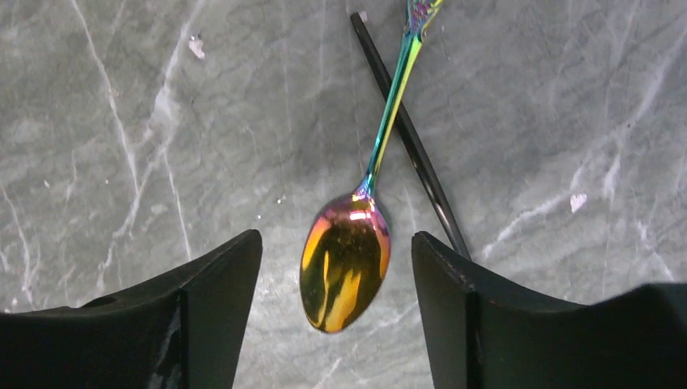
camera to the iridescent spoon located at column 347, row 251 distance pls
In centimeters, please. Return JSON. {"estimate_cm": 17}
